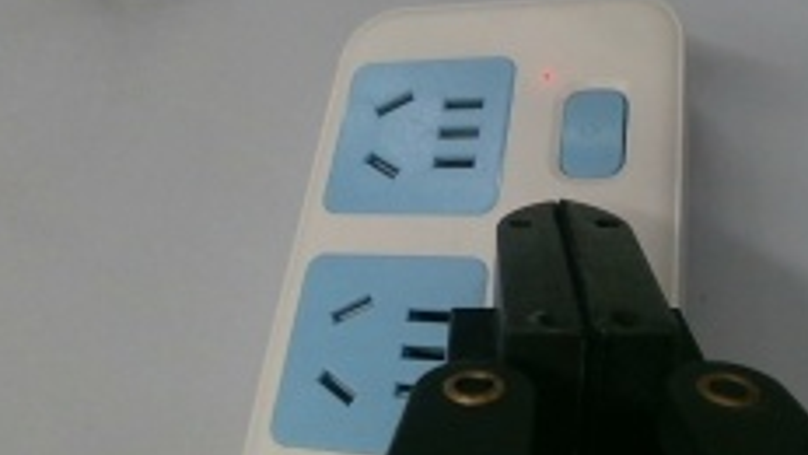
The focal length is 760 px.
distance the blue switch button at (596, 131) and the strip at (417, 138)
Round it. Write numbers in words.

three centimetres

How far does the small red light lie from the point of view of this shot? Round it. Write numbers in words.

fourteen centimetres

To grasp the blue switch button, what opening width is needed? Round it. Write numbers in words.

one centimetre

